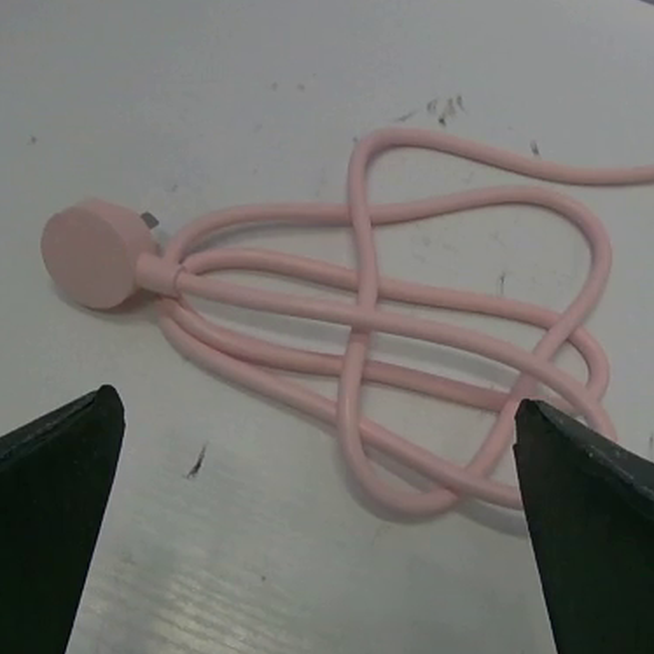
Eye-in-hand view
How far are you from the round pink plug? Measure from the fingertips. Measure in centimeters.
approx. 13.2 centimeters
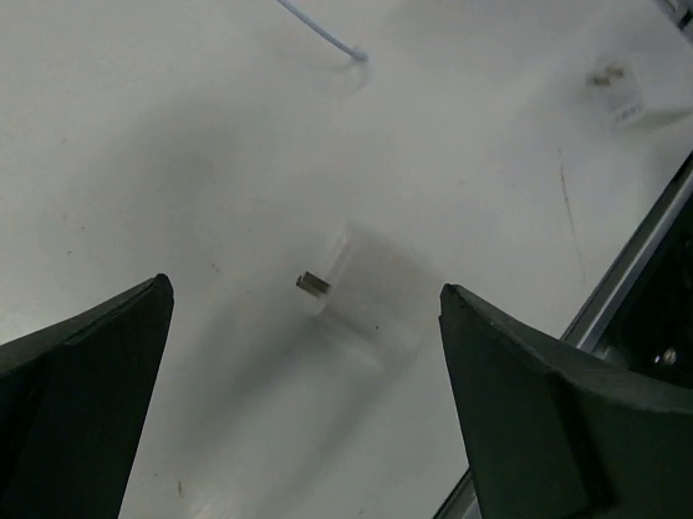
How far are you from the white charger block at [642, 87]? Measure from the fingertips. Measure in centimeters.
approx. 35.1 centimeters
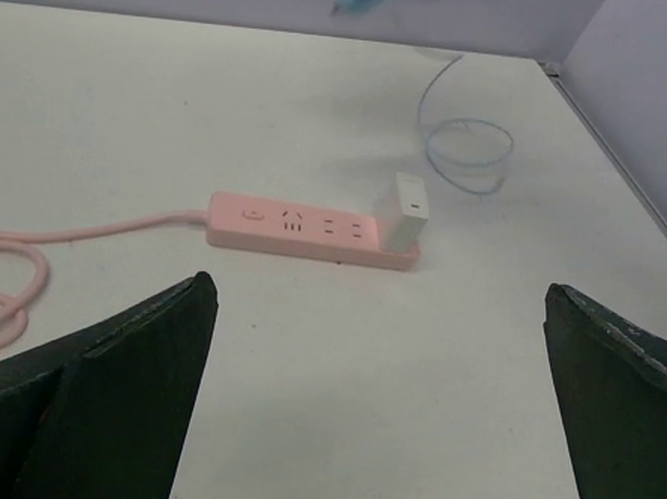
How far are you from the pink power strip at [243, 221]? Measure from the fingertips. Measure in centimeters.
approx. 39.8 centimeters
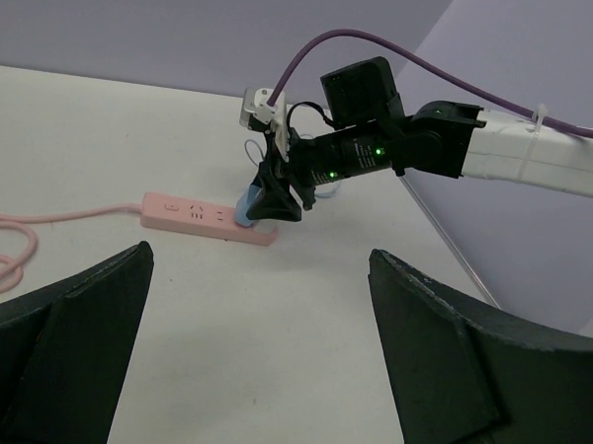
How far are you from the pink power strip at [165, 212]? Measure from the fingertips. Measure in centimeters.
approx. 40.9 centimeters
